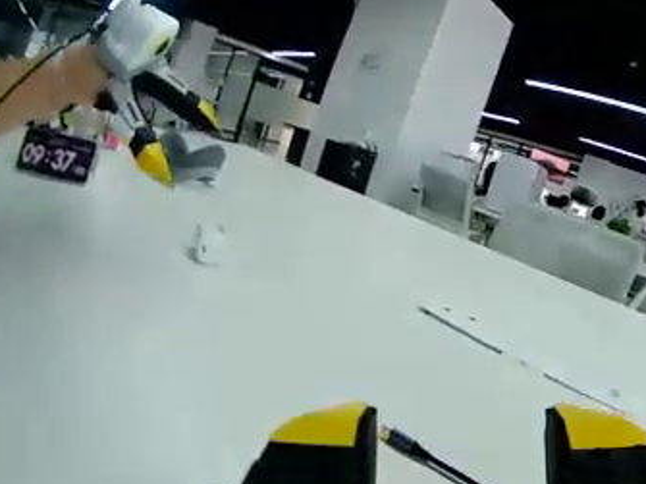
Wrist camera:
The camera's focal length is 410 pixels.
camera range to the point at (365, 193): 325 centimeters
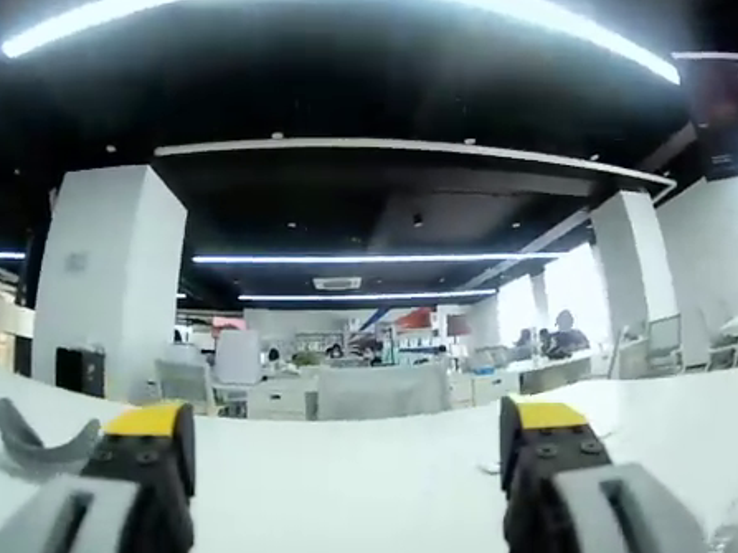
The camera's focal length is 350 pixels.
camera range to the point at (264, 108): 251 centimeters
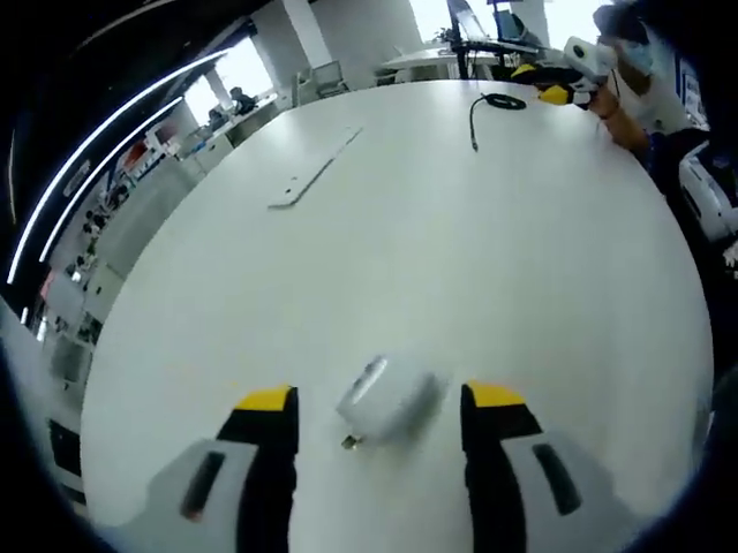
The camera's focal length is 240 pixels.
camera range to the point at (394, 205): 25 centimeters
